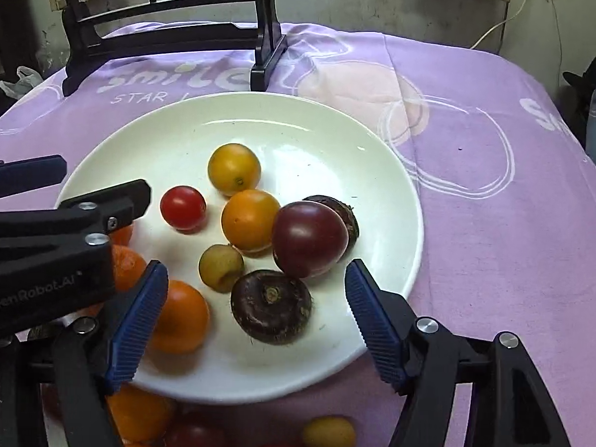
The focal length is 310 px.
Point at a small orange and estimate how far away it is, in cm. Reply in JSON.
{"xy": [182, 323], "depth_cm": 13.0}
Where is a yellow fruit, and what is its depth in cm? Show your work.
Pixel: (235, 168)
Opposite edges: (208, 176), (257, 159)
Span in the image = sqrt((257 - 208)^2 + (176 - 159)^2) = 52 px
Physical span ≈ 3.7 cm
Distance = focal length * physical span / span in the image = 310 * 3.7 / 52 = 22.1 cm
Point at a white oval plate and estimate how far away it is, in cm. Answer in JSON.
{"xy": [309, 148], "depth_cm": 25.3}
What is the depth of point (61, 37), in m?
1.135
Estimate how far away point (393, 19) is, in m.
0.811
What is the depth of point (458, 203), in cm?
20.0
